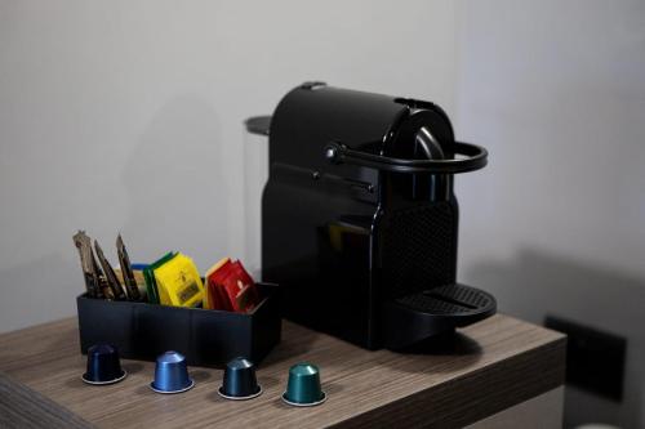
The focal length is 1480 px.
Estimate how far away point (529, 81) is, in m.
1.61
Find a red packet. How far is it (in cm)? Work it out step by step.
Location: (231, 287)
Opposite edges: (214, 271), (252, 308)
Span in the image = √((252 − 214)² + (308 − 271)²) = 53 px
Real span ≈ 4.6 cm
Depth = focal length × real span ÷ span in the image = 1480 × 4.6 ÷ 53 = 128.5 cm
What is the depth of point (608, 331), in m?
1.57
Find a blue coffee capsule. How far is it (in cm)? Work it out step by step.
Location: (172, 374)
Opposite edges: (170, 351), (172, 392)
Span in the image = √((172 − 170)² + (392 − 351)²) = 41 px
Real span ≈ 3.4 cm
Depth = focal length × real span ÷ span in the image = 1480 × 3.4 ÷ 41 = 122.7 cm
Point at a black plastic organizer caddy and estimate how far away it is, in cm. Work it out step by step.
Location: (182, 330)
Opposite edges: (79, 325), (280, 330)
Span in the image = √((280 − 79)² + (330 − 325)²) = 201 px
Real span ≈ 17.4 cm
Depth = focal length × real span ÷ span in the image = 1480 × 17.4 ÷ 201 = 128.1 cm
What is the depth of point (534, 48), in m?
1.60
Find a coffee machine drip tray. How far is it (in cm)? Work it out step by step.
Location: (434, 313)
Opposite edges: (383, 327), (492, 296)
Span in the image = √((492 − 383)² + (327 − 296)²) = 113 px
Real span ≈ 10.0 cm
Depth = focal length × real span ÷ span in the image = 1480 × 10.0 ÷ 113 = 131.0 cm
